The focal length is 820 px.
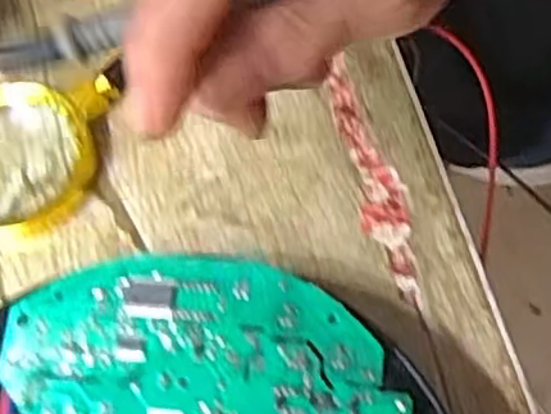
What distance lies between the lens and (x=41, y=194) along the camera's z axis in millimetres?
372

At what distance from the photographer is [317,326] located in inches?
11.53

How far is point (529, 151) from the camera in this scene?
0.762 m

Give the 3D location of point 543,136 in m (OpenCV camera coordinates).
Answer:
(0.253, -0.066, 0.744)

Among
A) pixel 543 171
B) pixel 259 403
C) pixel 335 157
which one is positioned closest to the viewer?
pixel 259 403

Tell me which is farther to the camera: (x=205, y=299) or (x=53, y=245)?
(x=53, y=245)

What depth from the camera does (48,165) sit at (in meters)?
0.374

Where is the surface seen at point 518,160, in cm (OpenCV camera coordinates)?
(23.5, -4.4, 76.7)

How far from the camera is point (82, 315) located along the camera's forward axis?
12.15 inches

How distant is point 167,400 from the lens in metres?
0.297

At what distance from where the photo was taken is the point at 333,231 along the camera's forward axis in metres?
0.347

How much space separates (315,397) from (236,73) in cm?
12.4

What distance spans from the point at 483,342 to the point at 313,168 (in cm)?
10.3

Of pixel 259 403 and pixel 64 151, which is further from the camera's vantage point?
pixel 64 151

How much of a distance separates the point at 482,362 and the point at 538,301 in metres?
0.505

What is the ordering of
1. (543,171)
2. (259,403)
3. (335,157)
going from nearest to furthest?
(259,403) → (335,157) → (543,171)

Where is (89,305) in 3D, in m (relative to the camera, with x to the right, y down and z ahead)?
(-0.066, 0.035, 0.309)

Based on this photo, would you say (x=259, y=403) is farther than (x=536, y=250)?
No

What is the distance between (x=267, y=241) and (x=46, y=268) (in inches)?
3.65

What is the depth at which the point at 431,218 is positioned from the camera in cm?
34.1

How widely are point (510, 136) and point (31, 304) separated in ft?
1.708

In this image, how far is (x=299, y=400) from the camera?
288 mm
